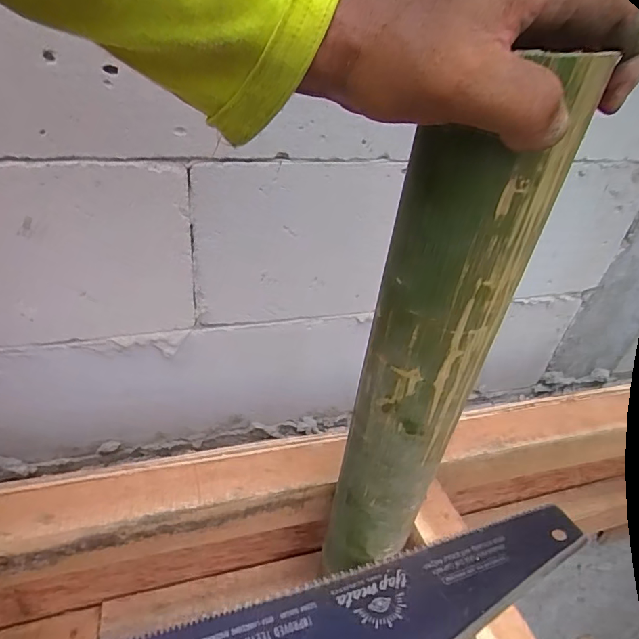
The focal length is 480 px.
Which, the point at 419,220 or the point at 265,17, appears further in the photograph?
the point at 419,220

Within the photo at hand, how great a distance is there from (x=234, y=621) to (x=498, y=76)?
37.4cm

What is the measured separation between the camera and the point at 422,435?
311mm

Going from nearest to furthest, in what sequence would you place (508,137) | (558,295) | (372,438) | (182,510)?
1. (508,137)
2. (372,438)
3. (182,510)
4. (558,295)

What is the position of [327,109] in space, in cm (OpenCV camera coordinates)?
(0.7, -20.1, 46.0)

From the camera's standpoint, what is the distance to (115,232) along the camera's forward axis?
0.475 metres

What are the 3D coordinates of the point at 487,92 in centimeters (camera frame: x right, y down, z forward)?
(6.0, -8.1, 17.2)

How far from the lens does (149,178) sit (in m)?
0.456

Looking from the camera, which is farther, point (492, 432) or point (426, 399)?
point (492, 432)

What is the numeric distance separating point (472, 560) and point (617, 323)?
0.621 meters

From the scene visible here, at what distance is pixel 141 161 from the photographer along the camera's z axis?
17.45 inches

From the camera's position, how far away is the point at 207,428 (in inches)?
27.01

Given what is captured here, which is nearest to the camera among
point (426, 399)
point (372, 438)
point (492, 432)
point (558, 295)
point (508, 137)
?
point (508, 137)

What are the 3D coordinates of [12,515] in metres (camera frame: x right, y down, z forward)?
(-0.262, 0.167, 0.409)

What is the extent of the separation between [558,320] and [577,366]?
156 millimetres

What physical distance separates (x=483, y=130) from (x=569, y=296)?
0.664m

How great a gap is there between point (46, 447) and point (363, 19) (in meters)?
0.631

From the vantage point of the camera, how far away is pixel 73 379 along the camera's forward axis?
0.563m

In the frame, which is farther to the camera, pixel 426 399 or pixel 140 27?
pixel 426 399

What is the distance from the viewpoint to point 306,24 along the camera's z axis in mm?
191

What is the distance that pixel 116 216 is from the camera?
0.466 meters

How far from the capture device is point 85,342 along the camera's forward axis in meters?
0.537

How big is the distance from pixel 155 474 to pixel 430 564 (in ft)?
0.865
